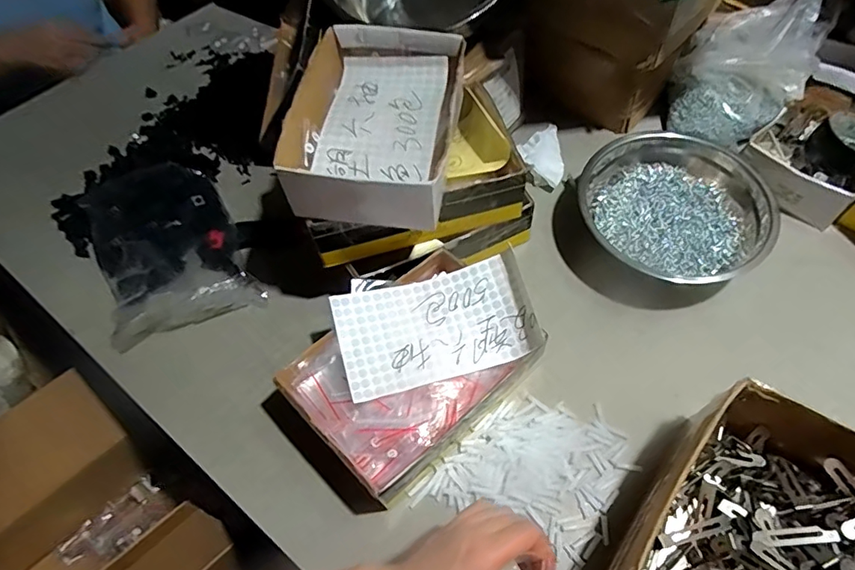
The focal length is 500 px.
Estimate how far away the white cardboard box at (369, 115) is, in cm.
54.9
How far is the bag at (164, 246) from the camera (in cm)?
66.1
